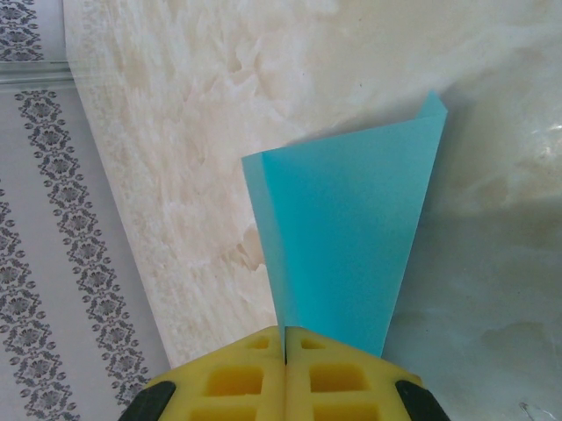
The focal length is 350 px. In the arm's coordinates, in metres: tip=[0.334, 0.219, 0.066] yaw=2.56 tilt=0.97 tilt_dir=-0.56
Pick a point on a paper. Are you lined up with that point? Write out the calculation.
Paper: at (347, 238)
Where the gripper would land, going straight down: (412, 273)
Offset right in the image ≈ -0.026 m
Offset up in the image ≈ 0.005 m
Image right, in the arm's axes = (cos(yaw), sin(yaw)) = (cos(2.56), sin(2.56)) = (-0.836, 0.549)
Image up, in the arm's axes = (-sin(yaw), cos(yaw)) = (-0.549, -0.836)
Move = offset right × image right + offset up × image up = -0.026 × (-0.836, 0.549) + 0.005 × (-0.549, -0.836) = (0.019, -0.018) m
Target = tip + move = (0.334, 0.219) + (0.019, -0.018) = (0.353, 0.201) m
Length of the move = √(0.019² + (-0.018)²) = 0.026 m
Lined up (within 0.02 m)? 0.026 ≥ 0.02, so no
